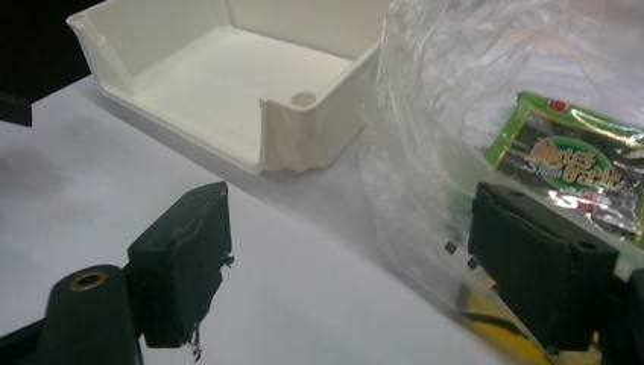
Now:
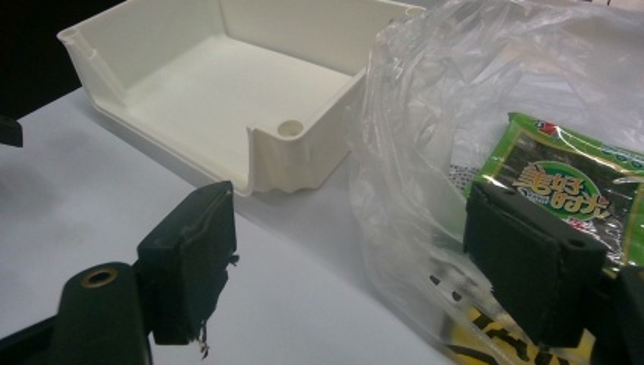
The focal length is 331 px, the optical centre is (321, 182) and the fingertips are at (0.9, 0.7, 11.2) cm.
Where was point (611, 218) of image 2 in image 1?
[624, 190]
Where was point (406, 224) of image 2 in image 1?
[421, 191]
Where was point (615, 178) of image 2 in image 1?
[627, 153]
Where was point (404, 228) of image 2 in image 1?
[420, 195]
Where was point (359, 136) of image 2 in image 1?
[373, 102]
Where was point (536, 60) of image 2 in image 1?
[545, 40]
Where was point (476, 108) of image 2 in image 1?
[484, 90]
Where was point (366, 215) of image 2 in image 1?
[378, 190]
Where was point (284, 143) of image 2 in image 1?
[297, 114]
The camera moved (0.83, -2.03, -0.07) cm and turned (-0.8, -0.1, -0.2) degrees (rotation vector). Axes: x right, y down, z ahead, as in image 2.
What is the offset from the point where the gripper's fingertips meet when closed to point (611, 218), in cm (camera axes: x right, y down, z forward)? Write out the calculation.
Match in image 1: (624, 190)
Lens distortion: small
Corrected for the turn = (624, 190) rotated by (0.8, 0.1, 0.2) degrees = (625, 186)
Shift in y = 186 - 218 = -32 px
Pixels from centre = 186 - 182 = 4 px
Depth = (focal length * move down - pixels from centre * move ahead) / shift = (331 * (-2.03) - 4 * (-0.07)) / (-32) = (-671.93 - (-0.28)) / (-32) = -671.65 / (-32) = 21.0 cm
Right of the camera: about 18.6 cm
Down from the camera: about 2.3 cm
From the fingertips = (right, down, depth) - fingertips = (18.6, 2.3, 21.0) - (0.9, 0.7, 11.2) = (17.7, 1.6, 9.8) cm
Between the fingers? no
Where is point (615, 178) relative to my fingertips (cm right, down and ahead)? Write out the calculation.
Match in image 1: (627, 153)
Lens distortion: small
Corrected for the turn = (627, 153) rotated by (0.8, 0.1, 0.2) degrees = (629, 149)
Shift in y = 149 - 178 = -29 px
Pixels from centre = 149 - 182 = -33 px
Depth = (focal length * move down - pixels from centre * move ahead) / shift = (331 * (-2.03) - (-33) * (-0.07)) / (-29) = (-671.93 - 2.31) / (-29) = -674.24 / (-29) = 23.2 cm
Right of the camera: about 20.8 cm
Down from the camera: about -0.2 cm
From the fingertips = (right, down, depth) - fingertips = (20.8, -0.2, 23.2) - (0.9, 0.7, 11.2) = (19.9, -0.9, 12.0) cm
Between the fingers? no
